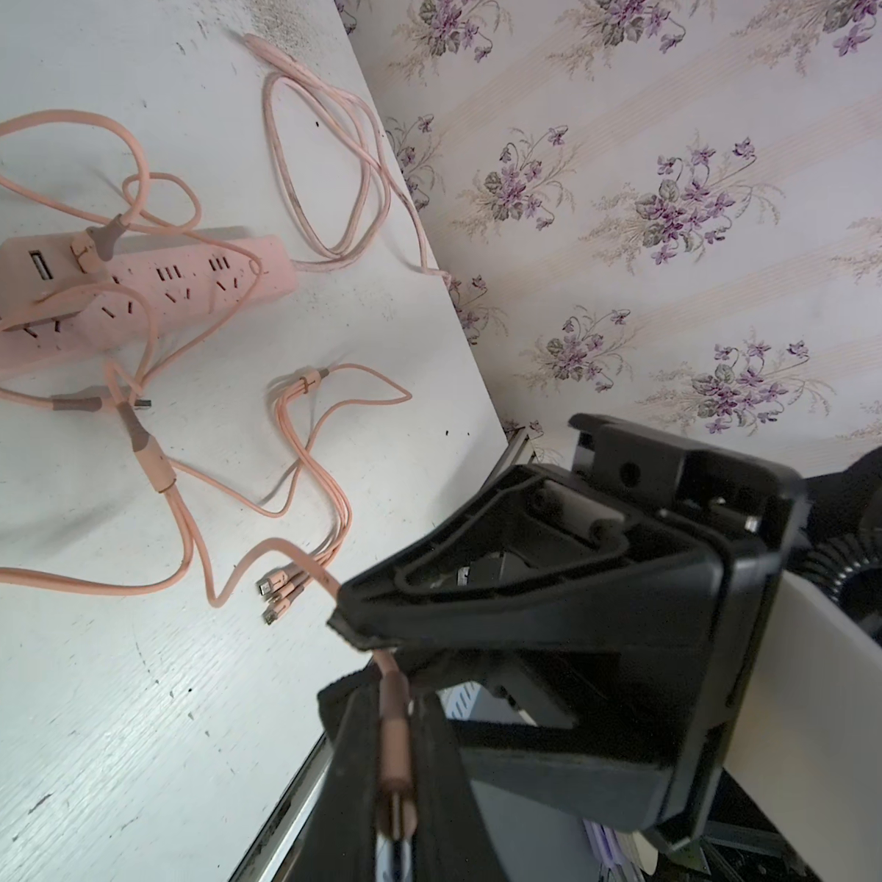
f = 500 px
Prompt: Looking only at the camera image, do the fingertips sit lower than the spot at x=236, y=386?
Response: Yes.

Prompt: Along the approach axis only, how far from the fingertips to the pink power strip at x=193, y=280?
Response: About 27.6 cm.

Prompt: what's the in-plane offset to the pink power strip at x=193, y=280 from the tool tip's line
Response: 13.6 cm to the left, 2.5 cm up.

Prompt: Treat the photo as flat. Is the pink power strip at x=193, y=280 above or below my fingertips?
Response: Above.

